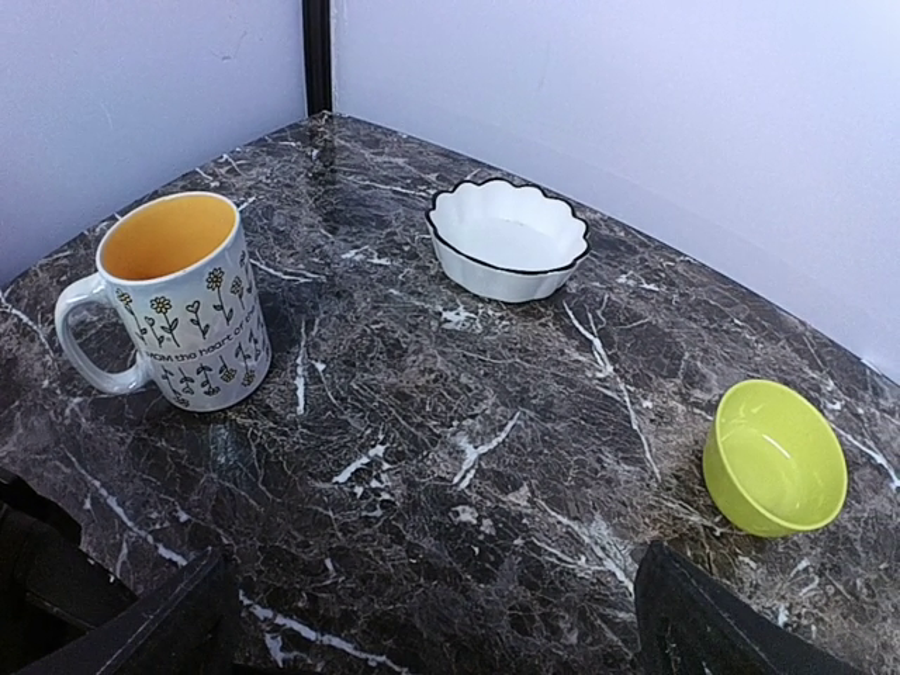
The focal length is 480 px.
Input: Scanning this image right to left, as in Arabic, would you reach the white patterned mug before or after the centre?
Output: After
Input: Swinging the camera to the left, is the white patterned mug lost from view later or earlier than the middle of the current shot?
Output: Later
